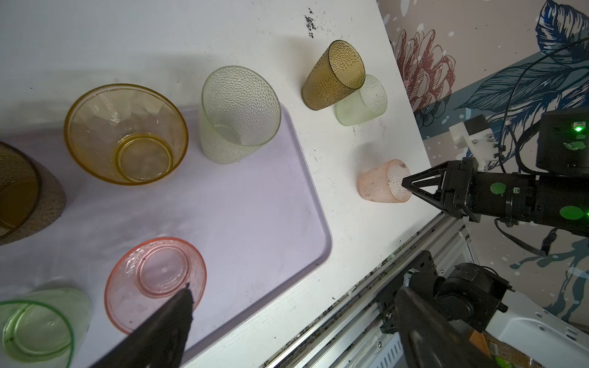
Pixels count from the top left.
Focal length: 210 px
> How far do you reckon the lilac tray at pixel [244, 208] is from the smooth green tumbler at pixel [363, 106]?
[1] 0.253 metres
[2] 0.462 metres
1
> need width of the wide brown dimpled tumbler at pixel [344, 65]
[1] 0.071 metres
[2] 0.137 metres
1
